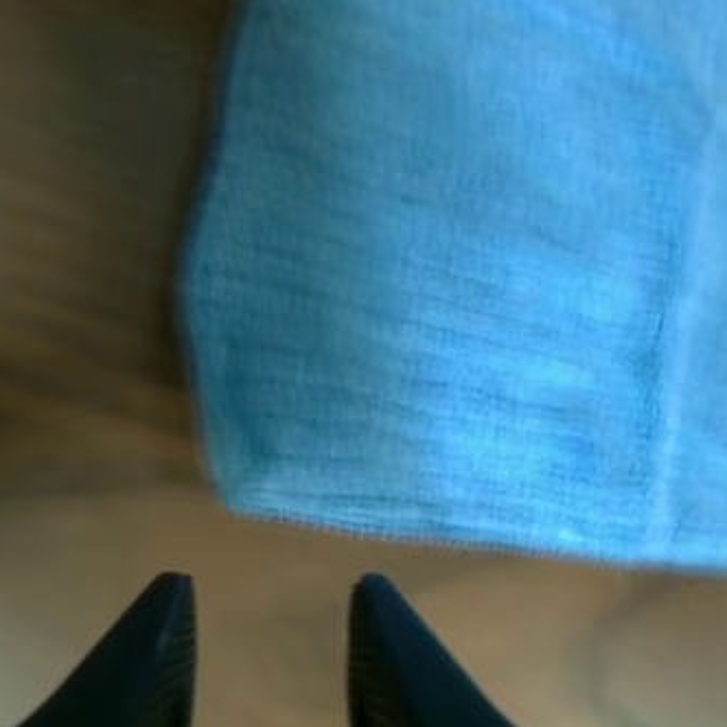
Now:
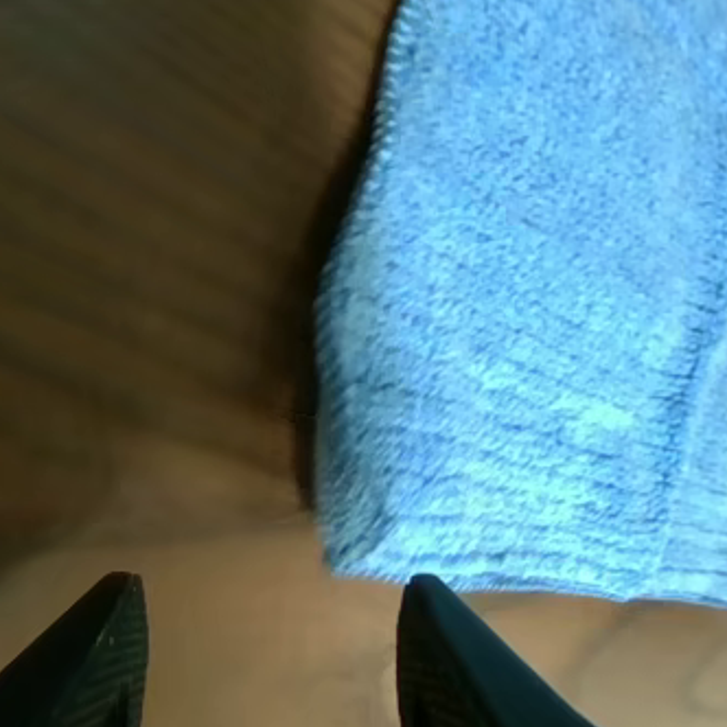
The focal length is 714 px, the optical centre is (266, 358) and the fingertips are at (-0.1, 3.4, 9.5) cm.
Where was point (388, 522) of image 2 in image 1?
[272, 459]
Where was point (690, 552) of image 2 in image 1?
[720, 514]
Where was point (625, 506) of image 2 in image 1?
[601, 461]
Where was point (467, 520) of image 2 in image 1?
[382, 466]
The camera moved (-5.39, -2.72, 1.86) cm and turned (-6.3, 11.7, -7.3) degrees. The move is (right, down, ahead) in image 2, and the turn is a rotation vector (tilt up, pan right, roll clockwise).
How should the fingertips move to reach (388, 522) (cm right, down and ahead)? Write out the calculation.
In image 1: (272, 459)
Lens distortion: small
Corrected for the turn = (272, 459) rotated by (6.3, -11.7, 7.3) degrees = (117, 372)
Parallax in x = 117 - 388 = -271 px
Pixels from centre = 117 - 266 = -149 px
Depth = (focal length * move right - pixels from centre * move ahead) / parallax = (714 * (-5.39) - (-149) * 1.86) / (-271) = (-3848.46 - (-277.14)) / (-271) = -3571.32 / (-271) = 13.2 cm
Right of the camera = (x - centre x) * depth / focal length = (388 - 266) * 13.2 / 714 = 2.3 cm
Down from the camera = (y - centre y) * depth / focal length = (522 - 358) * 13.2 / 714 = 3.0 cm
Offset = (right, down, depth) - fingertips = (2.3, 3.0, 13.2) - (-0.1, 3.4, 9.5) = (2.4, -0.4, 3.7) cm
Would closing now pinch that exact spot? no
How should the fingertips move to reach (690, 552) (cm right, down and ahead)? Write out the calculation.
In image 1: (720, 514)
Lens distortion: small
Corrected for the turn = (720, 514) rotated by (6.3, -11.7, 7.3) degrees = (515, 464)
Parallax in x = 515 - 690 = -175 px
Pixels from centre = 515 - 266 = 249 px
Depth = (focal length * move right - pixels from centre * move ahead) / parallax = (714 * (-5.39) - 249 * 1.86) / (-175) = (-3848.46 - 463.14) / (-175) = -4311.6 / (-175) = 24.6 cm
Right of the camera: about 14.8 cm
Down from the camera: about 6.8 cm
Offset = (right, down, depth) - fingertips = (14.8, 6.8, 24.6) - (-0.1, 3.4, 9.5) = (14.9, 3.4, 15.1) cm
Would closing now pinch that exact spot? no
